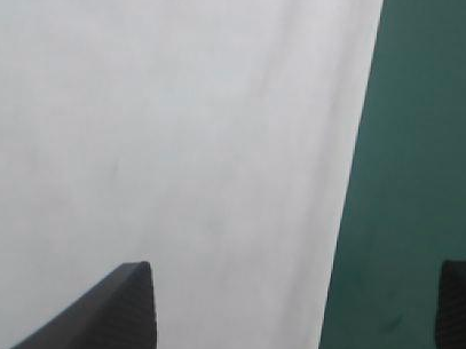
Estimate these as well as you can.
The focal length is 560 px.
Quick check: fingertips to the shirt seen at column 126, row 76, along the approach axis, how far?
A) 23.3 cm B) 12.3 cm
B
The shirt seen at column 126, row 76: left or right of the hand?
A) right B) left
B
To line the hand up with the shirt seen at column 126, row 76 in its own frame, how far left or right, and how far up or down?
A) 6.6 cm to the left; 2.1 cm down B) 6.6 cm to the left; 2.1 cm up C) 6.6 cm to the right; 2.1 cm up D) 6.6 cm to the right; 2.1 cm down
B
